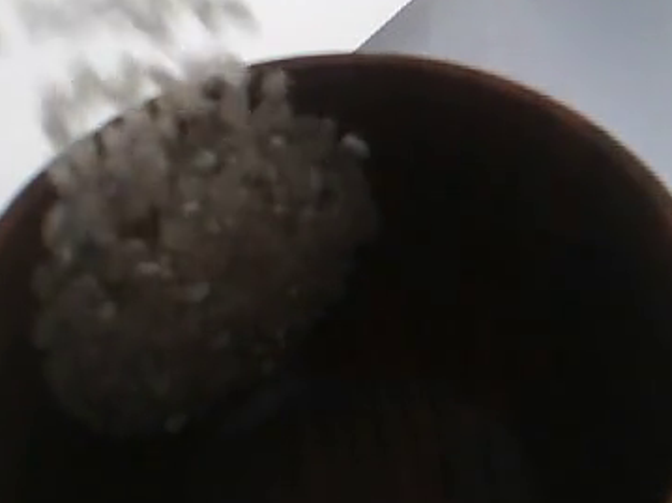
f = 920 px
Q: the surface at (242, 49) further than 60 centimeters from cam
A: No
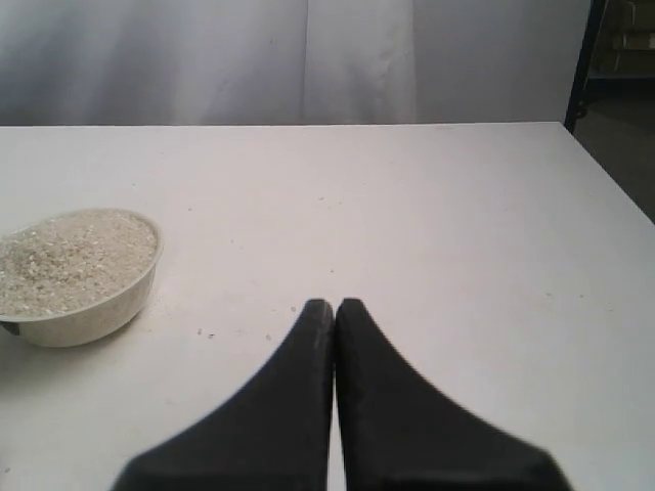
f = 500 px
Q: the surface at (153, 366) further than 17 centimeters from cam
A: Yes
